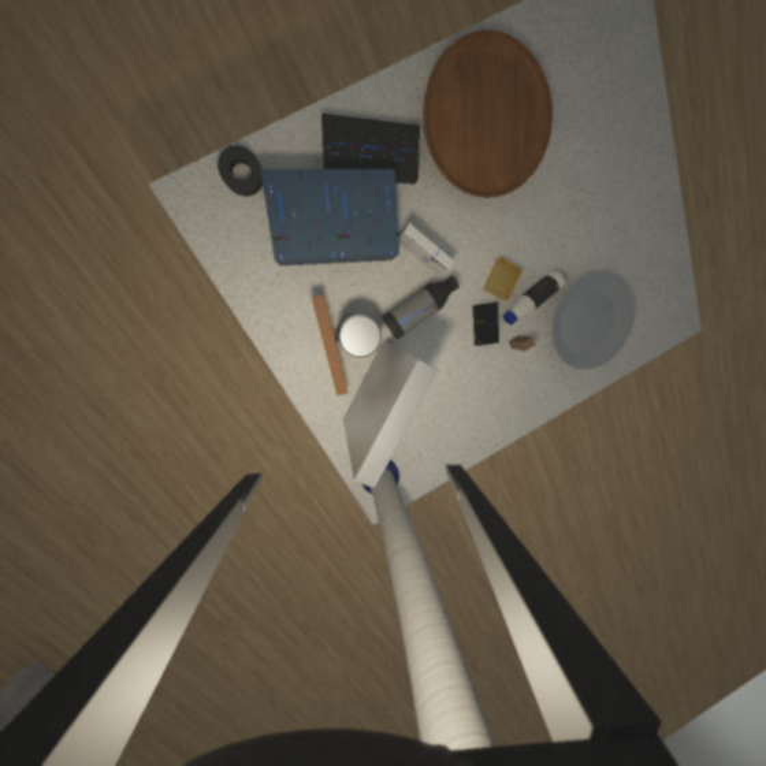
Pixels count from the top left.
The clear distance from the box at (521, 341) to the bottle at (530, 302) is 4 cm.
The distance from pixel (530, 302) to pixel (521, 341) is 8 cm.
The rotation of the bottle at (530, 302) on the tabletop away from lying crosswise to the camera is 38°.
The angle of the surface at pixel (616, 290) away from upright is 66°.
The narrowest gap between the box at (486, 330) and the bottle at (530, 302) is 1 cm.
